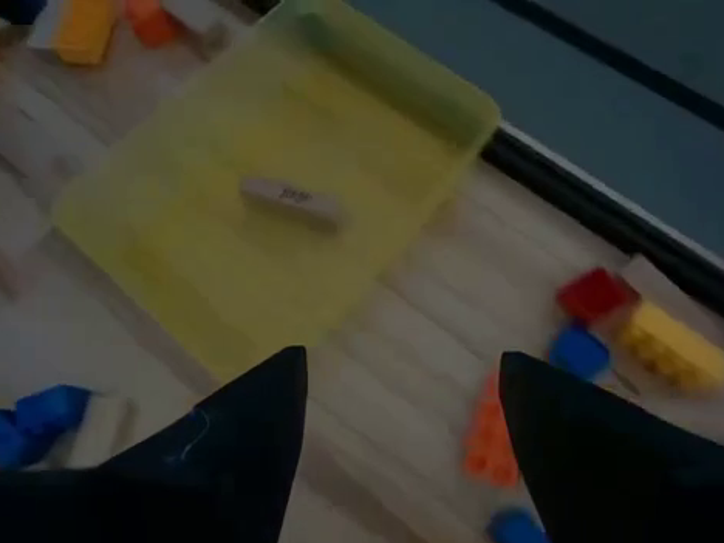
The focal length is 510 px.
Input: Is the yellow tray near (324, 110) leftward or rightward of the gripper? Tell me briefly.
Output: From the hand's current position, the yellow tray near (324, 110) is to the left.
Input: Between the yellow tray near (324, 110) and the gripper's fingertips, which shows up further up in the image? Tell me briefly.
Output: In the image, the yellow tray near (324, 110) appears further up.
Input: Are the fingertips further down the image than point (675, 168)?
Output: Yes.
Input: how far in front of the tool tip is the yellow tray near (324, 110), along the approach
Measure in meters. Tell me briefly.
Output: Looking down the gripper's axis, the fingertips are behind the yellow tray near (324, 110) by 0.347m.
